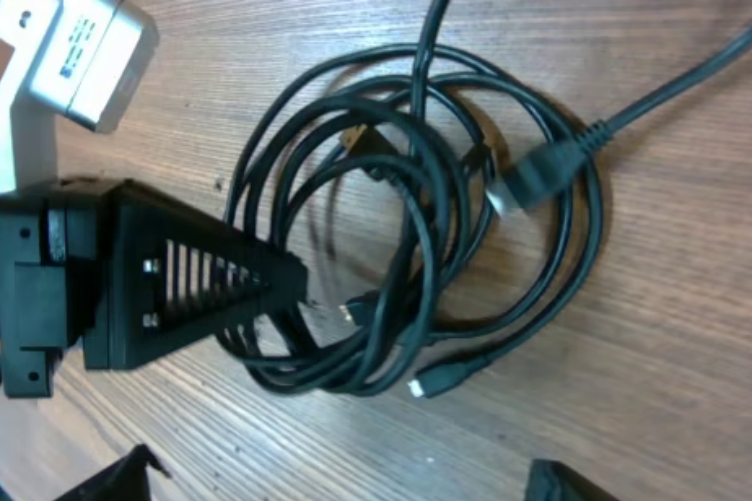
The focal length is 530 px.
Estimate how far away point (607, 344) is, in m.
0.218
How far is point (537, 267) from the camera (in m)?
0.233
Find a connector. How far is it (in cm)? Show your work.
Pixel: (536, 179)
Opposite edges: (539, 146), (562, 192)
Size in pixels = √((562 - 539)² + (192 - 146)²) = 51 px
Actual size ≈ 2.1 cm
Distance from the camera = focal length × actual size / size in pixels = 530 × 2.1 / 51 = 21.8 cm
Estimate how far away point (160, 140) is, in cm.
38.6
